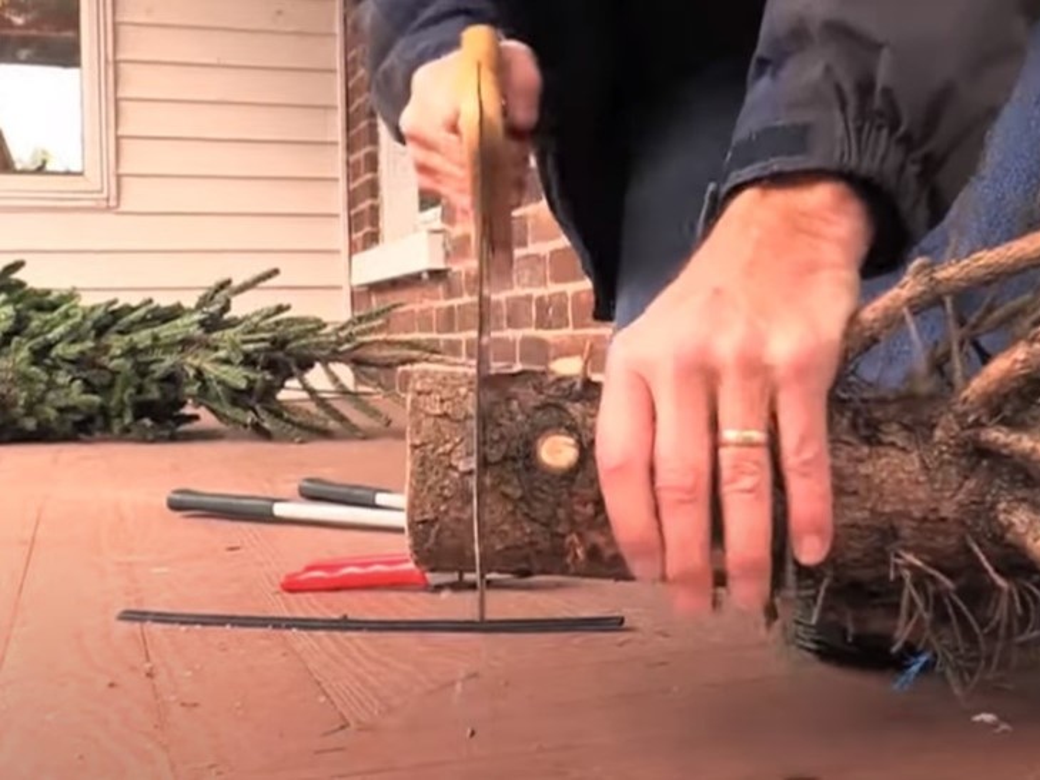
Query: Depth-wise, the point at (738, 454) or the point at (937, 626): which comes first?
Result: the point at (738, 454)
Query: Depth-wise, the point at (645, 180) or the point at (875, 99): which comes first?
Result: the point at (875, 99)
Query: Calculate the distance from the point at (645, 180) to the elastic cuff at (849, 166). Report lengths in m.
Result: 0.73m
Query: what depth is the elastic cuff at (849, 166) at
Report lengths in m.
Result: 1.52m
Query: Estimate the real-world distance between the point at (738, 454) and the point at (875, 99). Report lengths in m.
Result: 0.25m
